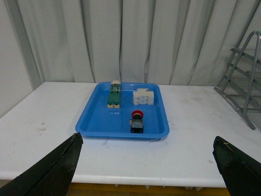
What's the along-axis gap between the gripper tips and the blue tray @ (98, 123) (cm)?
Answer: 33.5
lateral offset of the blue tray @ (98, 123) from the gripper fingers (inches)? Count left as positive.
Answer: +4.3
